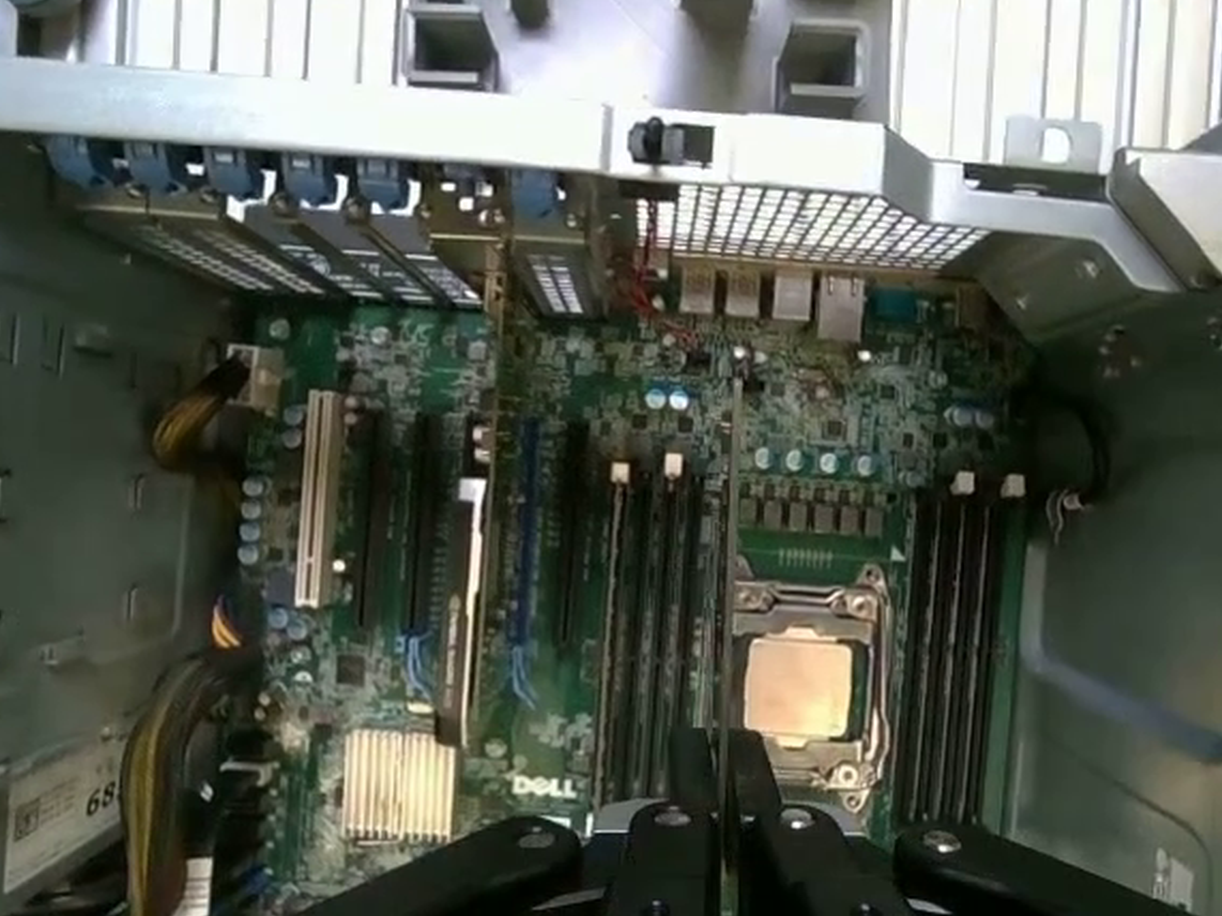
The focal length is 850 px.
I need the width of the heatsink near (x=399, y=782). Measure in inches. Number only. 1.8
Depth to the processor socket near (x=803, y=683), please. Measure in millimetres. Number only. 341
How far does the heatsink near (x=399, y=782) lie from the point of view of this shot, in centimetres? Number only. 33.9
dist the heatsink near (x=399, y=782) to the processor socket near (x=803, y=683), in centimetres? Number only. 16.8
